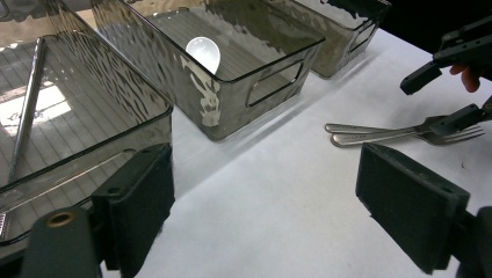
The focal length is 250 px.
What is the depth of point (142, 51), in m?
0.272
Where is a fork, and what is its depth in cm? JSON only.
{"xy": [344, 131], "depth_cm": 29.3}
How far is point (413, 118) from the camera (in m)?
0.337
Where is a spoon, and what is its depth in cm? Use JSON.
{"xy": [202, 49], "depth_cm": 31.5}
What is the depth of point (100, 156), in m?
0.146
